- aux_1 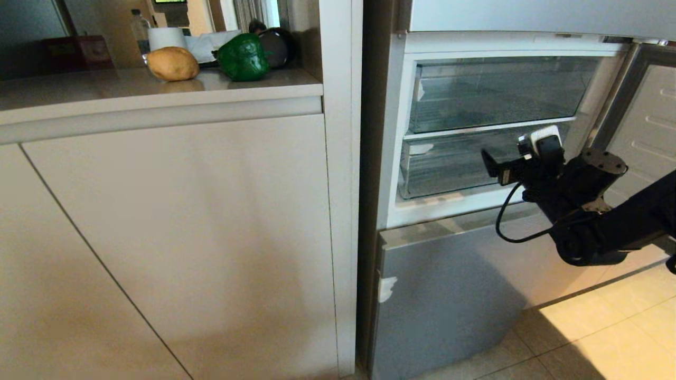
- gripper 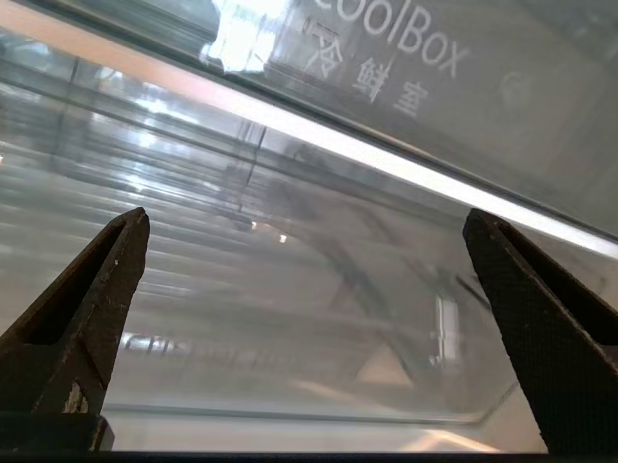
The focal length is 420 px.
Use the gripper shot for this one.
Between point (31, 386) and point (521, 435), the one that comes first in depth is point (31, 386).
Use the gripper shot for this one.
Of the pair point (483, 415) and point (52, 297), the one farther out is point (483, 415).
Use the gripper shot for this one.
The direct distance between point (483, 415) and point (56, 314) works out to 12.0 inches.
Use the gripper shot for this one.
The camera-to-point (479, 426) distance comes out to 12.0 inches.
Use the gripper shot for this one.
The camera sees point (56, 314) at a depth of 3.1 inches.
